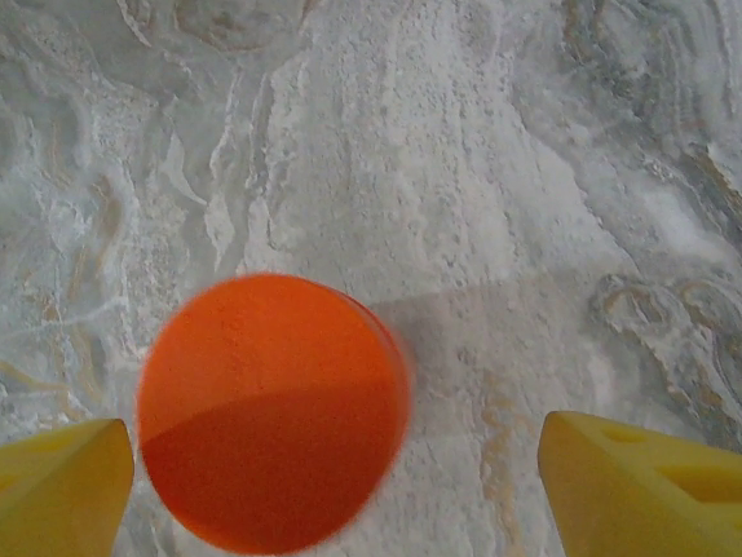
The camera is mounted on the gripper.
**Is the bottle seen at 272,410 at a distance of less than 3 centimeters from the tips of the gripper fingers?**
yes

